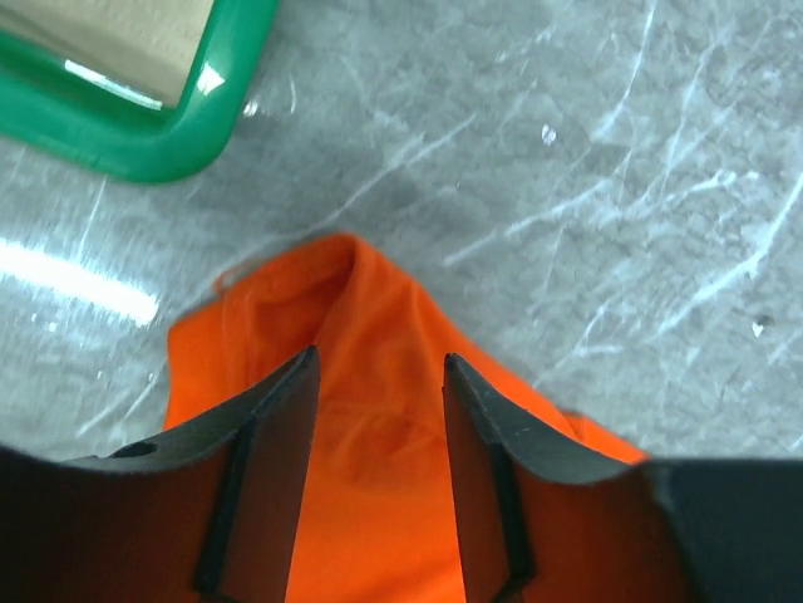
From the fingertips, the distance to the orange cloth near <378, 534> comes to 10.7 centimeters.
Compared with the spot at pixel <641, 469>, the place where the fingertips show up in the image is higher.
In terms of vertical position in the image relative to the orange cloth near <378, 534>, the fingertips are further up.
